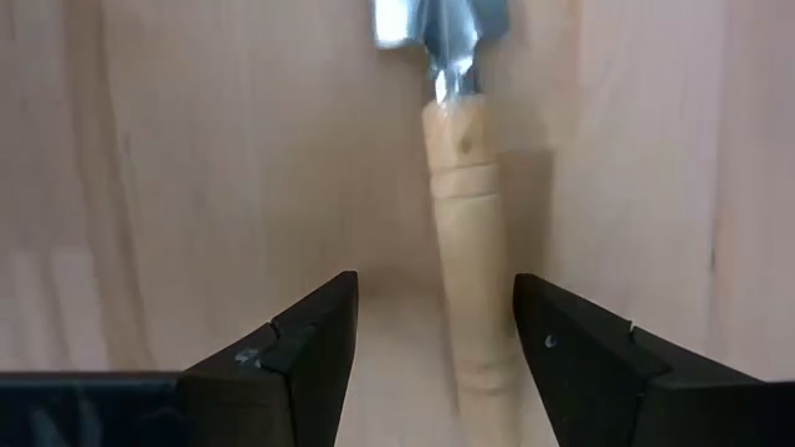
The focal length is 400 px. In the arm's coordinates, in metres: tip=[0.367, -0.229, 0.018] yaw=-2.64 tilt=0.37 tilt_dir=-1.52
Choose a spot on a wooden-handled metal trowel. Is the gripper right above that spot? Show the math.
Wooden-handled metal trowel: at (445, 25)
Spot straight below the gripper: (426, 289)
Offset right in the picture ≈ 0.002 m
Offset up in the picture ≈ 0.072 m
Picture right, in the arm's axes = (cos(yaw), sin(yaw)) = (cos(-2.64), sin(-2.64)) = (-0.877, -0.481)
Picture up, in the arm's axes = (-sin(yaw), cos(yaw)) = (0.481, -0.877)
Move = offset right * picture right + offset up * picture up = 0.002 * (-0.877, -0.481) + 0.072 * (0.481, -0.877) = (0.033, -0.064) m
New position = tip + move = (0.367, -0.229) + (0.033, -0.064) = (0.400, -0.293) m
Distance to move = sqrt(0.033^2 + (-0.064)^2) = 0.072 m
Lined up (within 0.02 m)? 0.072 >= 0.02, so no
